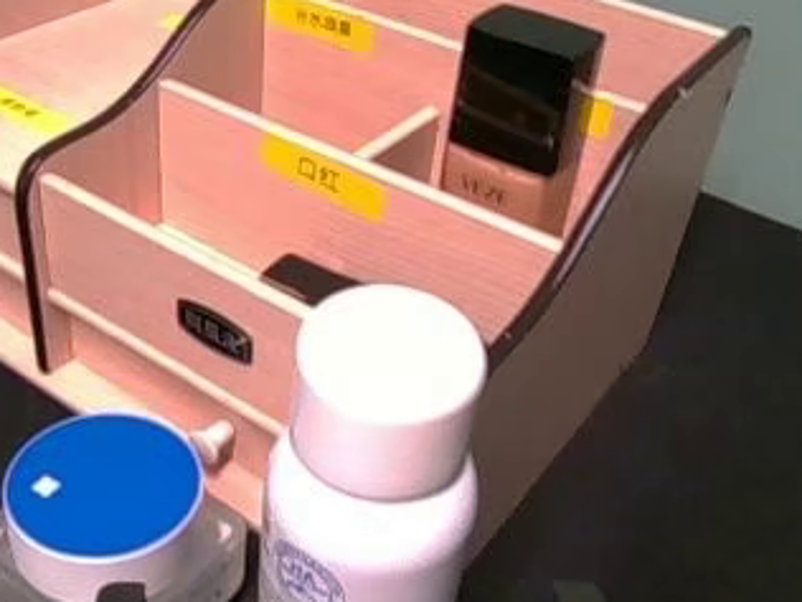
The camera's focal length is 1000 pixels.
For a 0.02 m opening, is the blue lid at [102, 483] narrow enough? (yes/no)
No
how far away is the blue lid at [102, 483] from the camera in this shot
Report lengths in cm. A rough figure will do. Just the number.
27
